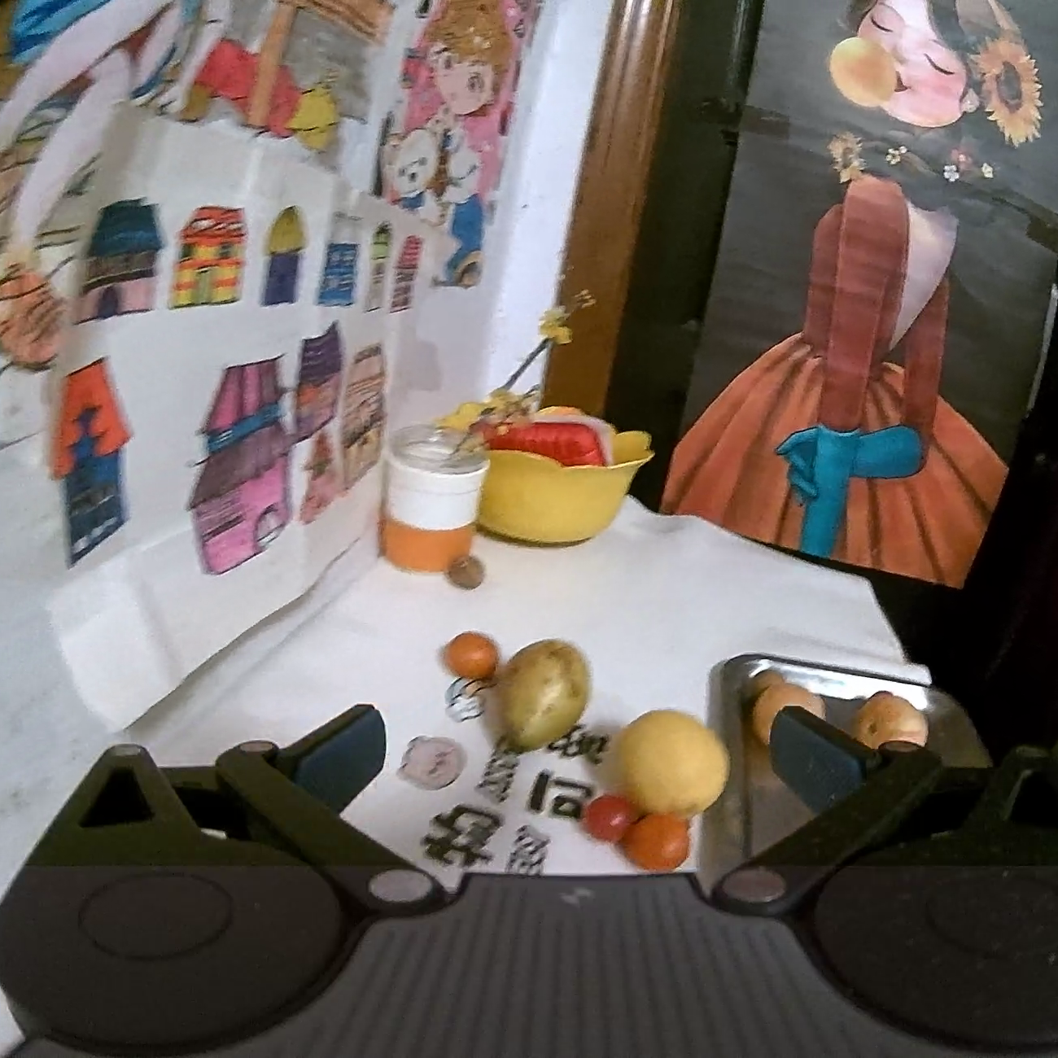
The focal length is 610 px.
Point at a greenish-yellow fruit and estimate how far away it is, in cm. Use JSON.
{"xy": [546, 692], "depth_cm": 31.6}
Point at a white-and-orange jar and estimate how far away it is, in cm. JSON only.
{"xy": [430, 509], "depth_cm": 46.0}
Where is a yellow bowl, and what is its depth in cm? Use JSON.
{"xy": [561, 501], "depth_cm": 53.5}
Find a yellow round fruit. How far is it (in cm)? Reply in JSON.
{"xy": [675, 762], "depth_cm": 27.9}
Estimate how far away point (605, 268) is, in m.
0.630
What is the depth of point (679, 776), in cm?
27.6
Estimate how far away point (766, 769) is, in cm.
34.5
